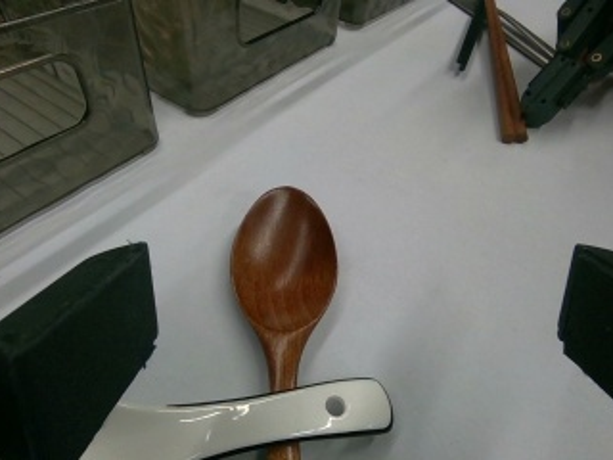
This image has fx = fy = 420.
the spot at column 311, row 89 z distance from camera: 0.28 metres.
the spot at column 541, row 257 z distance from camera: 0.20 metres.
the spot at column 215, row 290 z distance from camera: 0.17 metres.
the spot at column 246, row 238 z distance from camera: 0.17 metres.
